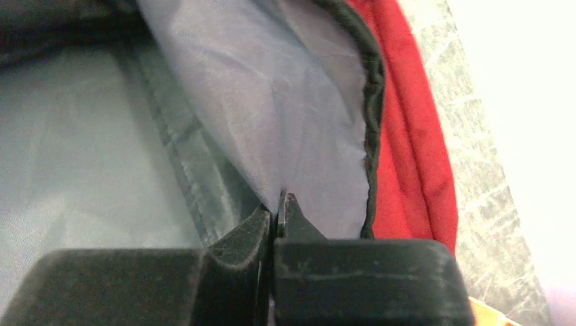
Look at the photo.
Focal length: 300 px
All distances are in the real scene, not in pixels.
A straight line from the point at (x=392, y=44) to the point at (x=4, y=92) would be 0.284 metres long.
In camera coordinates, the point at (x=198, y=143) has a depth of 0.209 metres.
Of the point at (x=424, y=172) and the point at (x=460, y=201), the more remote from the camera is the point at (x=460, y=201).
The depth of the point at (x=392, y=44) exceeds that of the point at (x=4, y=92) by 0.103 metres.
